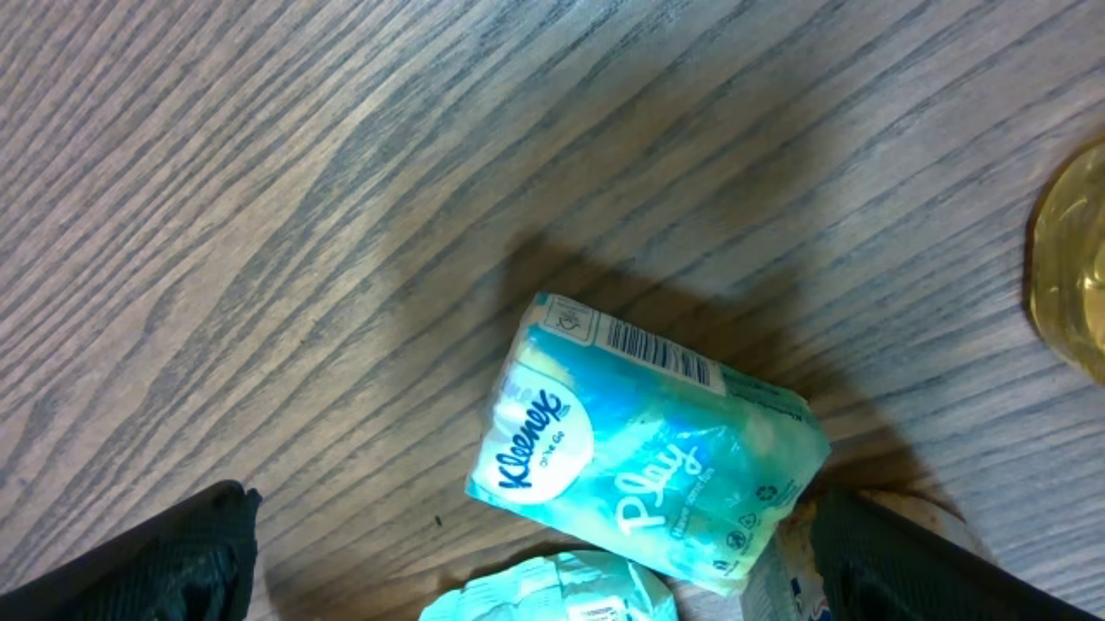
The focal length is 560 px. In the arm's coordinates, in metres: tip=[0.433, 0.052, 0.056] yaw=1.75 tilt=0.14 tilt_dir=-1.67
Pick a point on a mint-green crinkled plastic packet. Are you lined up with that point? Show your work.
Mint-green crinkled plastic packet: at (650, 451)
Where the gripper would land: (567, 405)
Gap right in the image ~ 0.018 m
Gap up in the image ~ -0.010 m
Image right, in the arm's axes = (cos(yaw), sin(yaw)) = (cos(1.75), sin(1.75)) = (-0.178, 0.984)
Image up, in the arm's axes = (-sin(yaw), cos(yaw)) = (-0.984, -0.178)
Move = gap right * image right + gap up * image up = 0.018 * (-0.178, 0.984) + (-0.010) * (-0.984, -0.178) = (0.007, 0.019) m
Goal = tip + move = (0.433, 0.052) + (0.007, 0.019) = (0.440, 0.071) m
Distance to move = sqrt(0.007**2 + 0.019**2) = 0.02025 m
Lined up (within 0.02 m)? 0.02025 >= 0.02, so no
